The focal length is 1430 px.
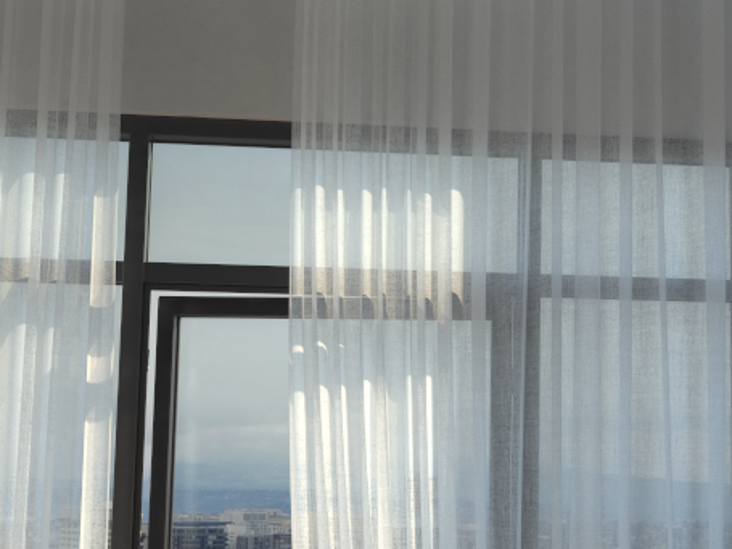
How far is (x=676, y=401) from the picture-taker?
4198 millimetres

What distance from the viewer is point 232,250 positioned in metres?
4.38

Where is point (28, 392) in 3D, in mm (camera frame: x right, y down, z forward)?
(-915, 321, 3997)

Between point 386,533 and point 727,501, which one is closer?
point 386,533

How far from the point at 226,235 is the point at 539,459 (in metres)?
1.17

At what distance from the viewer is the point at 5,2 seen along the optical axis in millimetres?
4162

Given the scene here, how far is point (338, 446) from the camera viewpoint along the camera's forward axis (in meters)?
3.95

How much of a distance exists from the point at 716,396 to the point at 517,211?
0.80 metres

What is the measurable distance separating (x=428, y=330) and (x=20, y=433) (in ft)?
3.81

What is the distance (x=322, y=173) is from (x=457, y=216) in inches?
16.4

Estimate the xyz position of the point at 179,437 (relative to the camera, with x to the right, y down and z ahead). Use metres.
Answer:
(-0.57, 0.50, 4.48)

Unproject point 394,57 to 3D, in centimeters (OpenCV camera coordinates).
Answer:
(9, -63, 414)

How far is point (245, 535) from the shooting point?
441 centimetres

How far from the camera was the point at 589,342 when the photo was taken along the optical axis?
4062mm

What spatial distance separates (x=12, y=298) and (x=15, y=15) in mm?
797

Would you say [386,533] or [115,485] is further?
[115,485]

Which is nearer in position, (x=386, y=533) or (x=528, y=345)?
(x=386, y=533)

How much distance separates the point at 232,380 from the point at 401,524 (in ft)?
2.71

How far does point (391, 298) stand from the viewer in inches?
159

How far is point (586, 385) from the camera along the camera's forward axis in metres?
4.05

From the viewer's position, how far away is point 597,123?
163 inches
